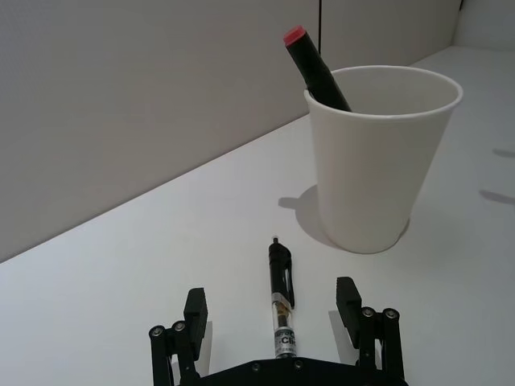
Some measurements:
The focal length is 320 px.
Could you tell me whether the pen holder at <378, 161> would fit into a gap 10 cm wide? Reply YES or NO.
YES
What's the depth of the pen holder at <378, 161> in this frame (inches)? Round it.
Roughly 7 in
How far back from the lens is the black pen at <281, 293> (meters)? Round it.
Roughly 0.20 m
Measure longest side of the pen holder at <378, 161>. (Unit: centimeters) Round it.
Roughly 13 cm
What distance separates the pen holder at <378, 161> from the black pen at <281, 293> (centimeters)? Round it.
Roughly 10 cm
